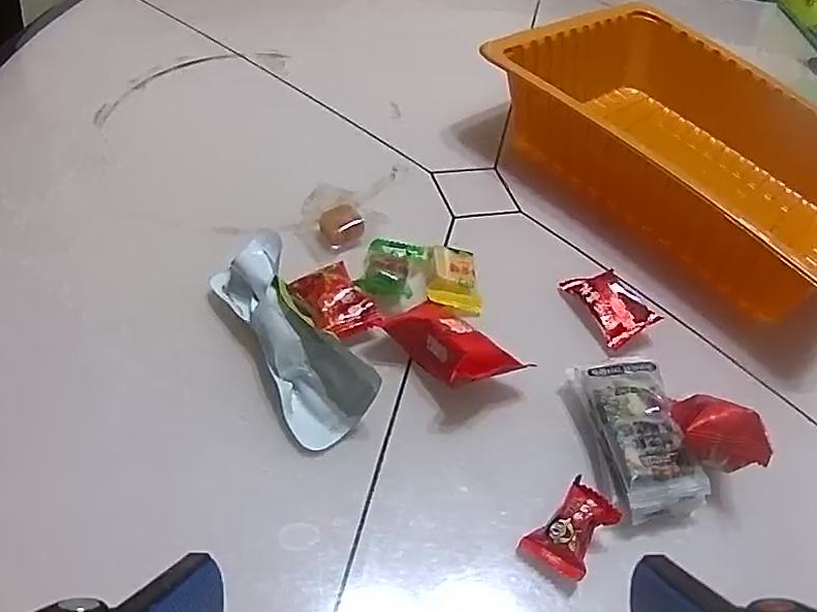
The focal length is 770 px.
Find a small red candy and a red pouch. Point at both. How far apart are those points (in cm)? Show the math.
Small red candy: at (616, 304), depth ≈ 41.5 cm
Red pouch: at (559, 543), depth ≈ 32.0 cm
Difference across the image ≈ 12.0 cm
Depth difference = 41.5 − 32.0 = 9.5 cm
Straight-line distance = √(difference across the image² + depth difference²) = √(12.0² + 9.5²) = 15.3 cm
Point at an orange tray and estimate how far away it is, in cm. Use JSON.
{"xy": [680, 141], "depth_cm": 55.8}
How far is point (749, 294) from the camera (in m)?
0.44
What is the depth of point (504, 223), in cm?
46.5
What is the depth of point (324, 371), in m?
0.35
